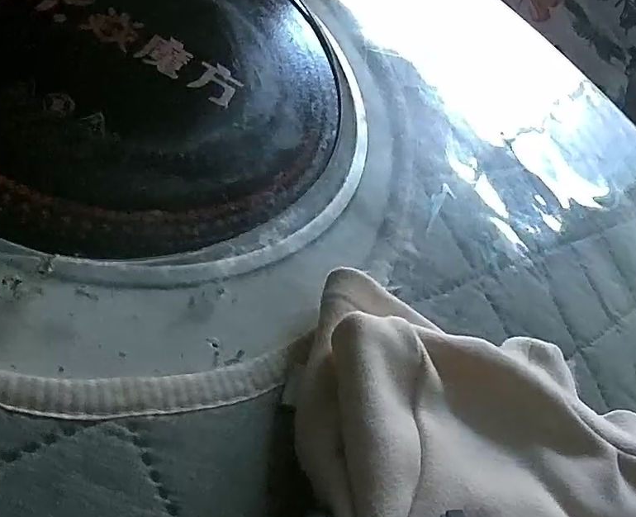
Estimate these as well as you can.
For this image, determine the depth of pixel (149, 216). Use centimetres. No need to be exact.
20 cm
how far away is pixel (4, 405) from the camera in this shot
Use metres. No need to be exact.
0.14 m
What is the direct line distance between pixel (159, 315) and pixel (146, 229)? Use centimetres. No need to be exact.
3 cm
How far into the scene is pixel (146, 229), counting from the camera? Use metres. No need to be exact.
0.19 m
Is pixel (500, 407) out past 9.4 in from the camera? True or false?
False
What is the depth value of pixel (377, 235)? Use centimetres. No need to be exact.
25 cm
